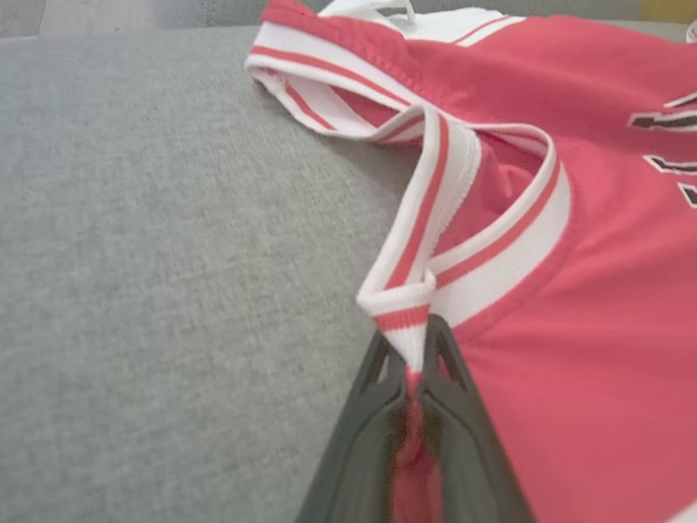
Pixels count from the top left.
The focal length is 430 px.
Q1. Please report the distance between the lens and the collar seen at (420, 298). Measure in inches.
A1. The camera is 3.8 in from the collar seen at (420, 298).

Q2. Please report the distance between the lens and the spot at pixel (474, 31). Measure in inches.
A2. The camera is 8.7 in from the spot at pixel (474, 31).

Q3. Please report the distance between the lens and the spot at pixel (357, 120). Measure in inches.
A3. The camera is 6.4 in from the spot at pixel (357, 120).

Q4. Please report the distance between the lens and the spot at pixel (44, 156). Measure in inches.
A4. The camera is 6.0 in from the spot at pixel (44, 156).

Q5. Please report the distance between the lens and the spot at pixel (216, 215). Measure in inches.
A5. The camera is 5.3 in from the spot at pixel (216, 215).

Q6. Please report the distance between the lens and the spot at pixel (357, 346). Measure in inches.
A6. The camera is 4.2 in from the spot at pixel (357, 346).

